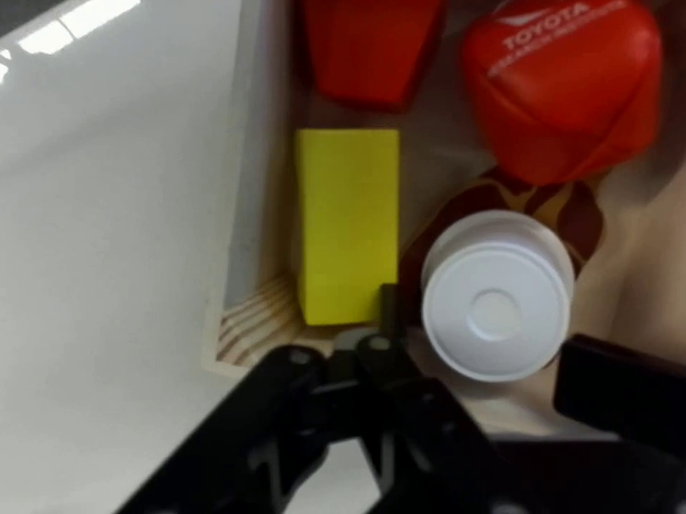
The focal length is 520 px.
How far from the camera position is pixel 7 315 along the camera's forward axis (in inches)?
9.26

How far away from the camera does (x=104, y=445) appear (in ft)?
0.781

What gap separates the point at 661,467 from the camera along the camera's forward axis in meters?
0.074

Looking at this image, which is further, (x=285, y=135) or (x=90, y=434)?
(x=90, y=434)

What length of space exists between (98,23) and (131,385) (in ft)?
0.479

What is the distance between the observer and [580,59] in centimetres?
12.8

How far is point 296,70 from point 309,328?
0.085 meters

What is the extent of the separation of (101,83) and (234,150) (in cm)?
9.6

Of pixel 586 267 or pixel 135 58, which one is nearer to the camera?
pixel 586 267

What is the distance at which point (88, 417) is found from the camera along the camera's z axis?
23.7 cm

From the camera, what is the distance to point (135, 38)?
0.204m

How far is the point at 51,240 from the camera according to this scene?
0.738 feet

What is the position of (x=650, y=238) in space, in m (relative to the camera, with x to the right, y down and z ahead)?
(0.098, -0.006, 0.162)

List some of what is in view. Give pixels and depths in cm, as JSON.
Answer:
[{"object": "yellow block", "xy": [349, 221], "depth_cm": 15.6}, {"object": "small white cup", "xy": [494, 315], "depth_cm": 13.2}]

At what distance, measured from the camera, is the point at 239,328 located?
0.154 metres

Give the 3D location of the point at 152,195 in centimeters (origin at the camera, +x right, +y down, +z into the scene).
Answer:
(-7.5, -2.4, 21.3)

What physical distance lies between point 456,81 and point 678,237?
8.6 cm
